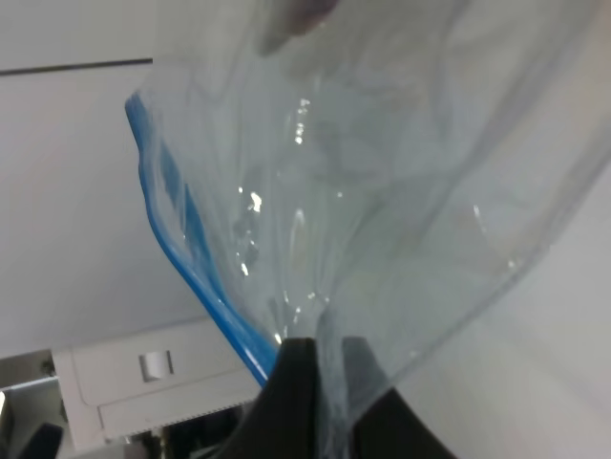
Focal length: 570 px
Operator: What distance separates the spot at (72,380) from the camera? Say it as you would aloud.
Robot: one hundred twenty-six centimetres
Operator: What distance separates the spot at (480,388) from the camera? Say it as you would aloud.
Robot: thirty centimetres
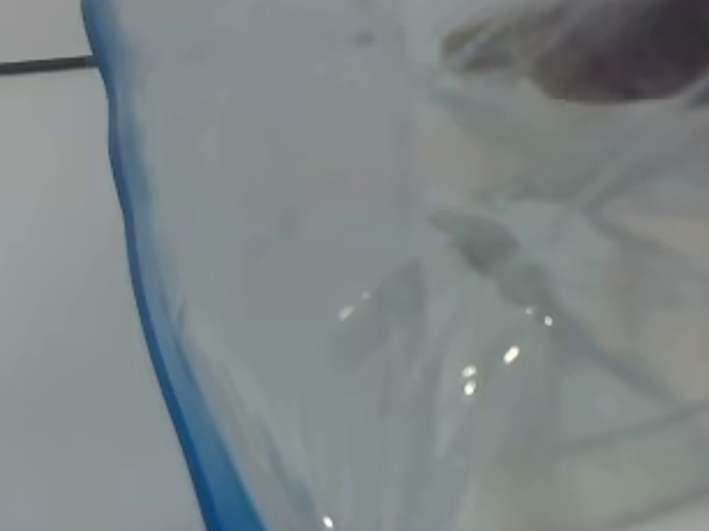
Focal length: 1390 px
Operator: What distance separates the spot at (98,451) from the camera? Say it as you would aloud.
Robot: sixty-nine centimetres
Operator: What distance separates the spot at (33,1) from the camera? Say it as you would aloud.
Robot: sixty-three centimetres
